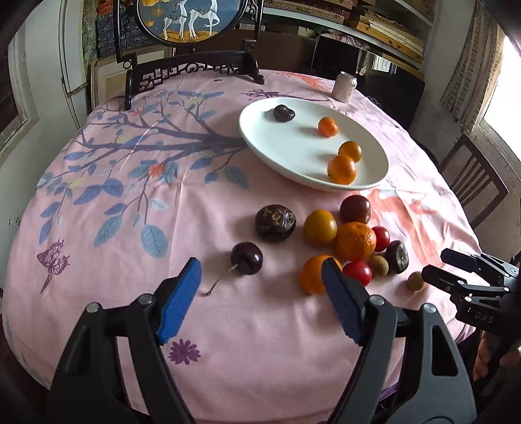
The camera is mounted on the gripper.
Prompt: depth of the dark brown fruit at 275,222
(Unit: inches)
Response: 7.6in

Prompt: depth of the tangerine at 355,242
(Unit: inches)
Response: 6.9in

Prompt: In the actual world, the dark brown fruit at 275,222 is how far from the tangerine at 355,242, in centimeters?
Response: 8.1cm

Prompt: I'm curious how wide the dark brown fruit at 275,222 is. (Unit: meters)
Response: 0.041m

